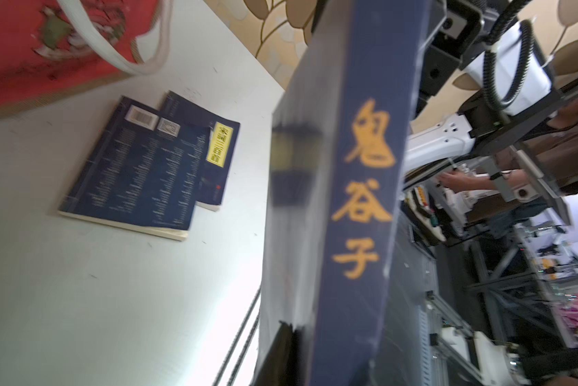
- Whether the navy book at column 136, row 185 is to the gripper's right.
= no
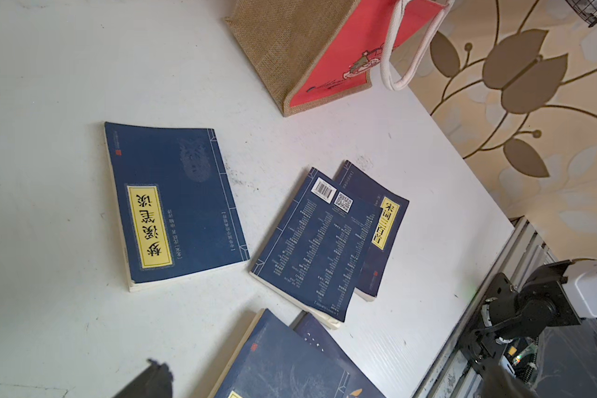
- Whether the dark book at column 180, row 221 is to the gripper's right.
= no
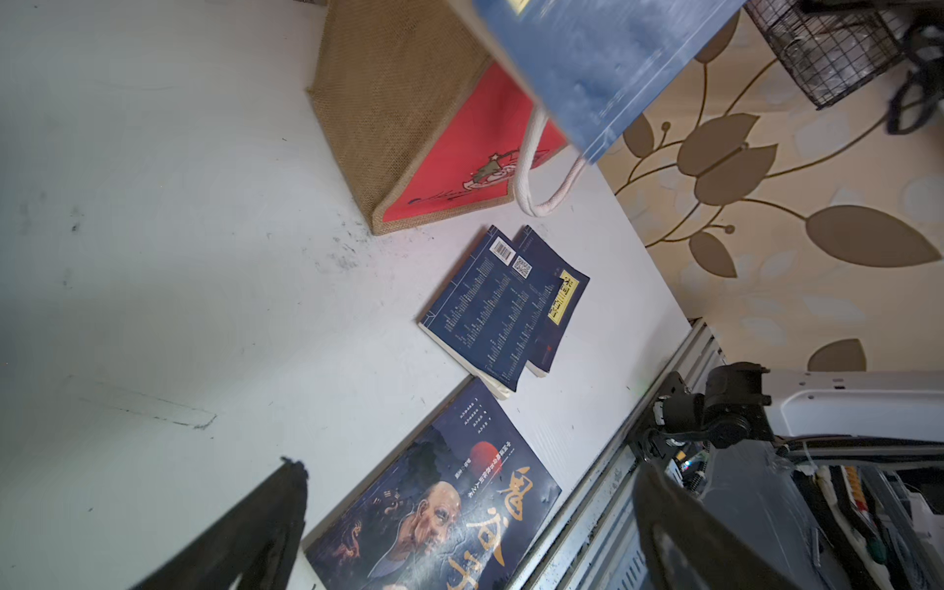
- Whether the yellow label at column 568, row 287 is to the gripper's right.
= yes
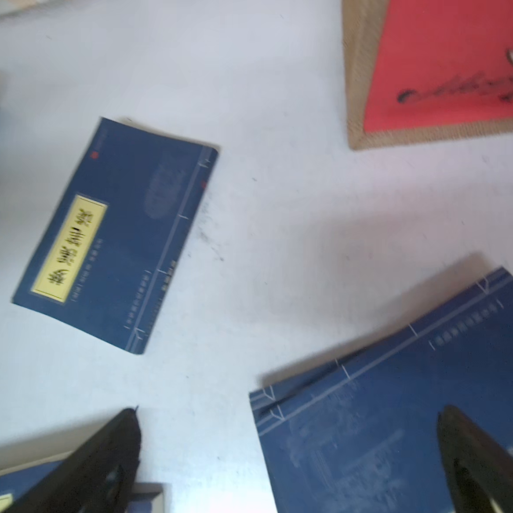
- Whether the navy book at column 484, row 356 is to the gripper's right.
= yes
